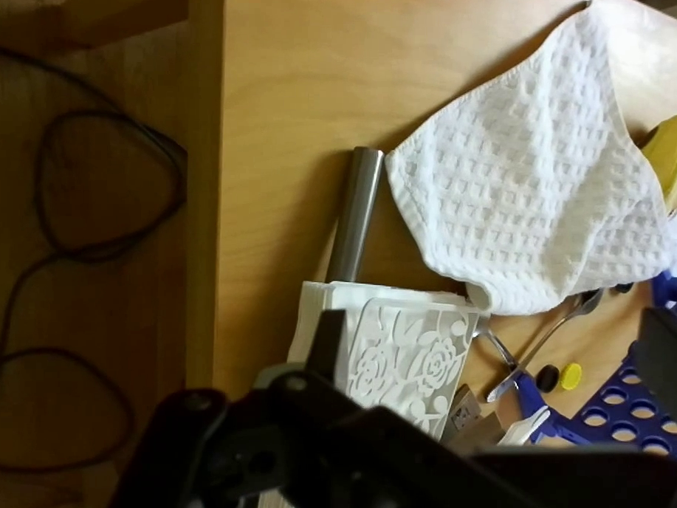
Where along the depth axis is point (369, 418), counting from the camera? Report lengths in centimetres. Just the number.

9.6

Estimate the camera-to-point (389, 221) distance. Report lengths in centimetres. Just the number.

40.5

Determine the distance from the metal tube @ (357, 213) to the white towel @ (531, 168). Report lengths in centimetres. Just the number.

18.4

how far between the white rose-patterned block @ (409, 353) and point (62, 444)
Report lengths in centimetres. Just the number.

93.3

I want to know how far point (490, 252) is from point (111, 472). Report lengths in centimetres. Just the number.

98.5

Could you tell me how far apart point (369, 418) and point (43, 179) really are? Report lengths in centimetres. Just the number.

98.9

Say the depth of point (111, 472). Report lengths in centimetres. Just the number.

112.7

